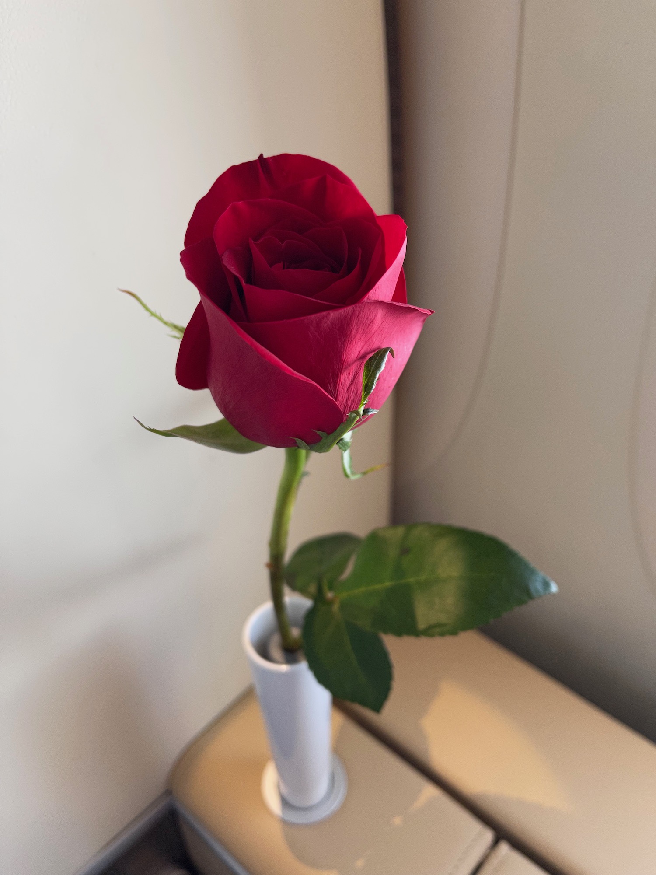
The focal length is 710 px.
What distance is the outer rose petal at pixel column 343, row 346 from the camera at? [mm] 145 millimetres
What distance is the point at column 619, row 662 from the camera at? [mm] 311 millimetres
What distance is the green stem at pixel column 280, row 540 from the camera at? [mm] 211 millimetres
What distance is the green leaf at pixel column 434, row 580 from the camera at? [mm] 225 millimetres
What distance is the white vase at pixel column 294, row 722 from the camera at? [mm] 249 millimetres
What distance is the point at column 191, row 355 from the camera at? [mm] 160 millimetres
